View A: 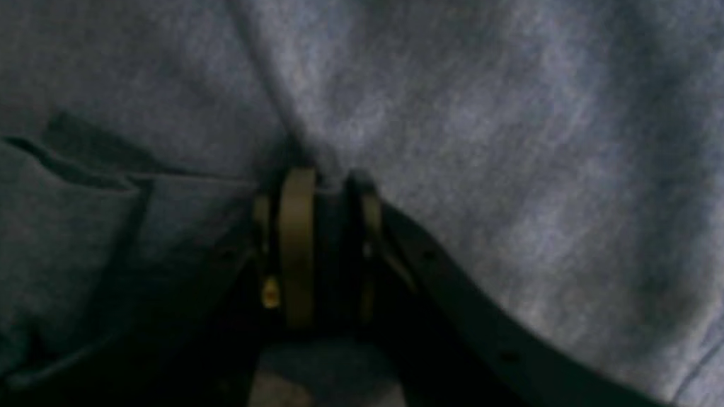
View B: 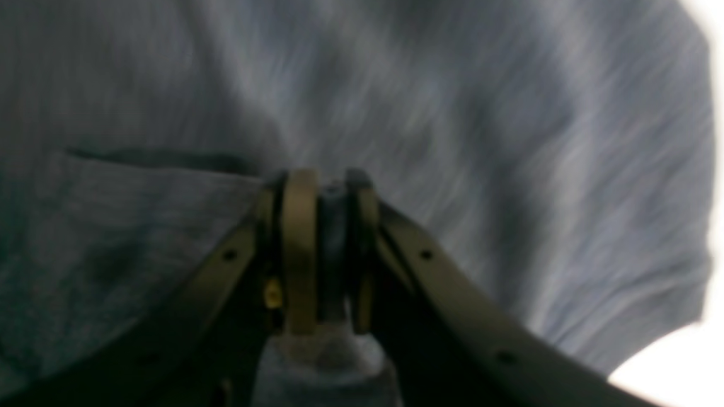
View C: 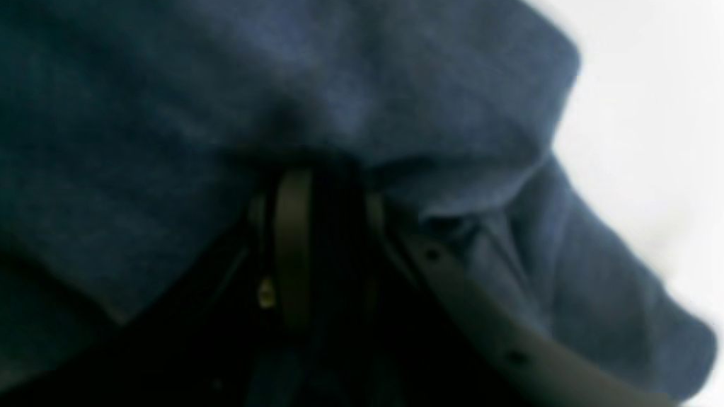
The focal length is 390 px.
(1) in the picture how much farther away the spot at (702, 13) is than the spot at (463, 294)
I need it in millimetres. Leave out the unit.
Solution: 42
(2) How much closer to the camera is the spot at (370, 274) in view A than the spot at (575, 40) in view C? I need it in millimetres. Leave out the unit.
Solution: 24
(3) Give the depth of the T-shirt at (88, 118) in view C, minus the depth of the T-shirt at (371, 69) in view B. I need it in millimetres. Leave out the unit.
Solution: -61
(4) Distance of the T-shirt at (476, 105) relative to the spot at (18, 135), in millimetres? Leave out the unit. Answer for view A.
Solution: 140
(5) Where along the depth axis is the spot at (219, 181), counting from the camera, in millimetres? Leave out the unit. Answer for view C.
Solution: 108
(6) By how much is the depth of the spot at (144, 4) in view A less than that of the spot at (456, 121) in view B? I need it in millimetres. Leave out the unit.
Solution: 56
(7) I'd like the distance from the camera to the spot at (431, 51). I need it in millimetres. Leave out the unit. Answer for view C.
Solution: 103
